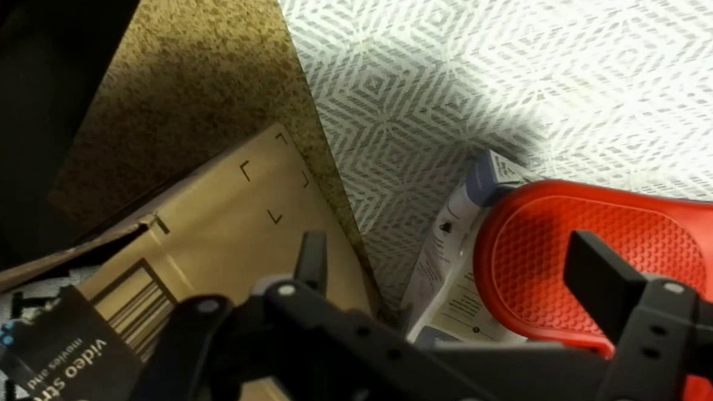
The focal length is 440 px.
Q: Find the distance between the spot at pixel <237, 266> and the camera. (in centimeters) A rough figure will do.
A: Approximately 28 centimeters.
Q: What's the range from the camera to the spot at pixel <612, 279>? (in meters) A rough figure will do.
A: 0.13 meters from the camera.
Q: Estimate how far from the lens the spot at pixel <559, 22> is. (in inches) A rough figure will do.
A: It's 13 inches away.
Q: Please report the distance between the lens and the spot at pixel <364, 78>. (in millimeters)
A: Estimated at 368 millimeters.
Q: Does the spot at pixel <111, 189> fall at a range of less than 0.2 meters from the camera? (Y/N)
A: N
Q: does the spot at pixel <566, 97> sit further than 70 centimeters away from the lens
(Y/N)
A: N
